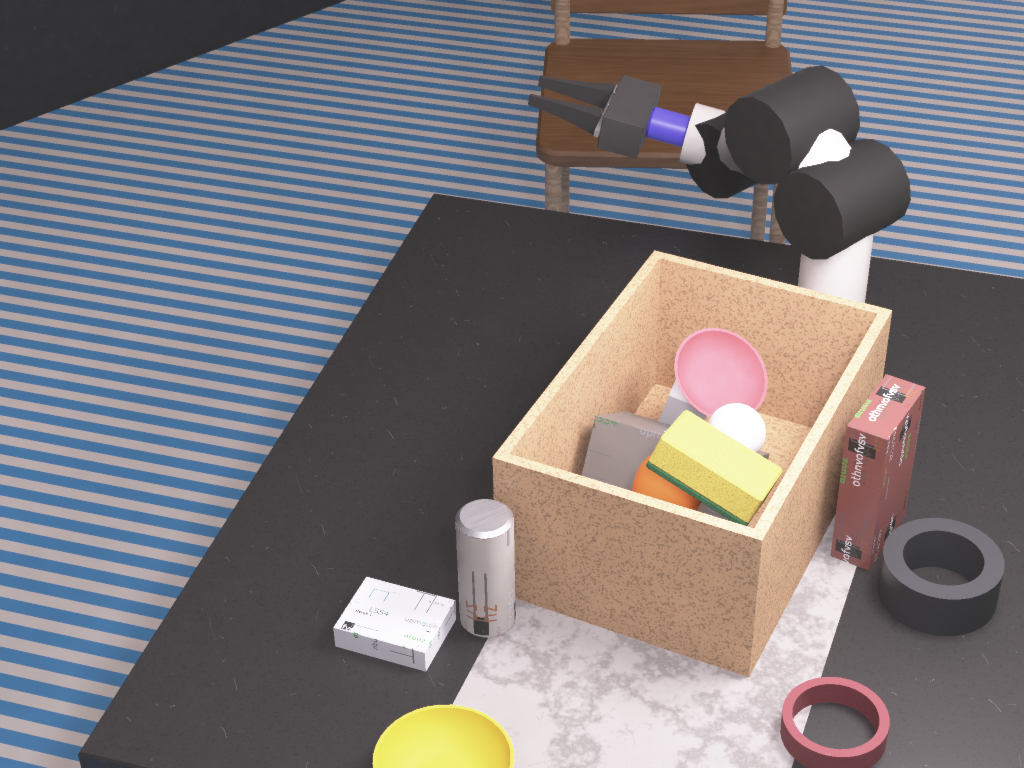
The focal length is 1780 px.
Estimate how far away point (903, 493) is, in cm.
176.5
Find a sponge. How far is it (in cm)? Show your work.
Position in the image: (714, 468)
Opposite edges: (662, 436), (764, 500)
Size in pixels = sqrt((764 - 662)^2 + (500 - 436)^2) = 120 px
Physical size: about 10.7 cm
Distance from the camera = focal length * physical size / size in pixels = 1780 * 10.7 / 120 = 158.7 cm
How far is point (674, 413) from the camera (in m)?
1.819
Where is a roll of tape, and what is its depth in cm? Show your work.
Position in the image: (839, 695)
Opposite edges: (781, 722), (889, 722)
Size in pixels = 889 - 781 = 108 px
Physical size: about 9.4 cm
Distance from the camera = focal length * physical size / size in pixels = 1780 * 9.4 / 108 = 154.9 cm
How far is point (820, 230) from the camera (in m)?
1.881
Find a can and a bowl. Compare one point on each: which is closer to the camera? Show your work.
Can: at (486, 567), depth: about 161.8 cm
Bowl: at (719, 371), depth: about 182.1 cm
Compare the depths: 161.8 < 182.1
Answer: can
